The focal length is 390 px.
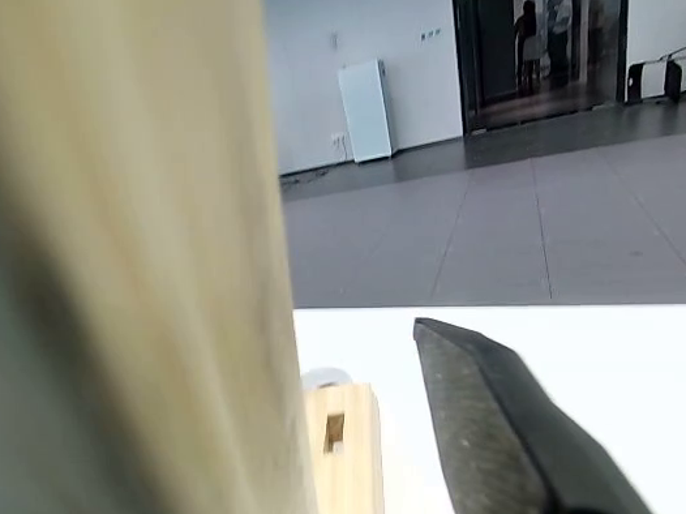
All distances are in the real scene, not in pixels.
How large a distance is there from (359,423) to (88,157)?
0.804 feet

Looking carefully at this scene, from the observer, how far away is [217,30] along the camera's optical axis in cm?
4.6

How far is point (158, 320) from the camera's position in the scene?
4.1 centimetres

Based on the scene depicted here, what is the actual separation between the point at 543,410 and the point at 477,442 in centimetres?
1.2

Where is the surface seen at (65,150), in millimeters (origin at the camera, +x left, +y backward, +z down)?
(24, -34, -9)

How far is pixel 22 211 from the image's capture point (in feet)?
0.107

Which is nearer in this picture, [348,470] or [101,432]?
[101,432]

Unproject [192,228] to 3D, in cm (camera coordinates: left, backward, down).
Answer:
(1.7, -4.5, -0.3)

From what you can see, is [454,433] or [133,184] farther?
[454,433]

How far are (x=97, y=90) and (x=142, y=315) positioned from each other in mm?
21

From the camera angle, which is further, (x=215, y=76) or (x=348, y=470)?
(x=348, y=470)

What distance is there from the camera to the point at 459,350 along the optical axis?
7.6 centimetres

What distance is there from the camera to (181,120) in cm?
4.2

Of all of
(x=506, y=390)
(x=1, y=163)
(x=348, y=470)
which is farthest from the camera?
(x=348, y=470)

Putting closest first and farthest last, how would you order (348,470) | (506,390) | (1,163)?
(1,163) → (506,390) → (348,470)

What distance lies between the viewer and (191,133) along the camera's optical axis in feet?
0.144

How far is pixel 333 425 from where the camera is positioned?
25.5cm

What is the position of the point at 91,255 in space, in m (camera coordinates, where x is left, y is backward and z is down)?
(0.023, -0.036, 0.000)

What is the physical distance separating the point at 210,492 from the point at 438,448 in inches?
2.03

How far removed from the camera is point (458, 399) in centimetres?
7.4

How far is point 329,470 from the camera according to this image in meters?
0.221

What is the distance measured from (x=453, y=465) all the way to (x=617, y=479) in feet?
0.092
